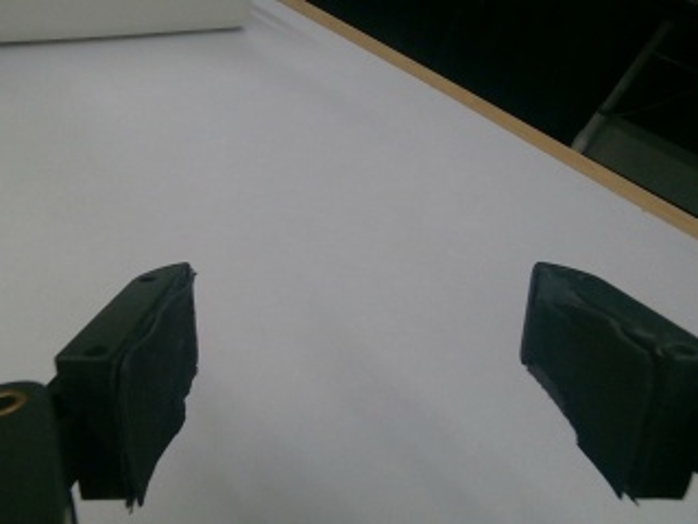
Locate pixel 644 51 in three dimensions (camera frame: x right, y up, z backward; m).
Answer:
(0.833, 0.596, -1.391)

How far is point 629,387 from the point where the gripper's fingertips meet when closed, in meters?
0.058

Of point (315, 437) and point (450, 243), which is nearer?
point (315, 437)

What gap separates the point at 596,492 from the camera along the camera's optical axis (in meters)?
0.179

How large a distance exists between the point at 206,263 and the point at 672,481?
0.172 metres

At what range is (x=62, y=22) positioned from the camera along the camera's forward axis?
0.290m

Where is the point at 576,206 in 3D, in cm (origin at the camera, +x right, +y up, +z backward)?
(15.9, 3.9, -34.3)

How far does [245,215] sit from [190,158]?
0.169 ft

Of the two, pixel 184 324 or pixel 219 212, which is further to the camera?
pixel 219 212

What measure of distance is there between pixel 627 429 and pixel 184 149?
0.241 meters

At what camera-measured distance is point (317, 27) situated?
46.3 centimetres

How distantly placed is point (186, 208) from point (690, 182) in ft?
5.576

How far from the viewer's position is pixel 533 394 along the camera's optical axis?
20.4cm

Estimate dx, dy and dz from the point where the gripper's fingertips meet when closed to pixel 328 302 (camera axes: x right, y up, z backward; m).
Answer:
(-0.011, -0.011, -0.094)

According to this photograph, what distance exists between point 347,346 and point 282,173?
117 millimetres

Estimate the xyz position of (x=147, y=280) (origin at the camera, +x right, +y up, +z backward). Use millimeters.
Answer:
(-39, -4, -88)

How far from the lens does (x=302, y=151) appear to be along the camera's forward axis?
0.289 metres

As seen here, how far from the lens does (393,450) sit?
166mm

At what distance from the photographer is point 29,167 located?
21.0 centimetres

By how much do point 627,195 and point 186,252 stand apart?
386 millimetres

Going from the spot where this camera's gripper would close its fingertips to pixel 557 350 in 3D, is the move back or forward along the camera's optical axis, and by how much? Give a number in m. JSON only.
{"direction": "back", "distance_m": 0.023}

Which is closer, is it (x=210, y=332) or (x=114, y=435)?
(x=114, y=435)

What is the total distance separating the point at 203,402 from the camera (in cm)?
15.6

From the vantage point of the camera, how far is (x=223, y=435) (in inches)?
5.94

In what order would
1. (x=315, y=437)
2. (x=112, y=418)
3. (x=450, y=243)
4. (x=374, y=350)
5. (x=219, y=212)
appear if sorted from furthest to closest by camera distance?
(x=450, y=243) > (x=219, y=212) > (x=374, y=350) > (x=315, y=437) > (x=112, y=418)

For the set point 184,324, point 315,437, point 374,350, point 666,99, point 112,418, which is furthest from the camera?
point 666,99

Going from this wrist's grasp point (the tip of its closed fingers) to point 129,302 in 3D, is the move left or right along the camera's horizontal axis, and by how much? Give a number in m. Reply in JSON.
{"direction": "left", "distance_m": 0.038}
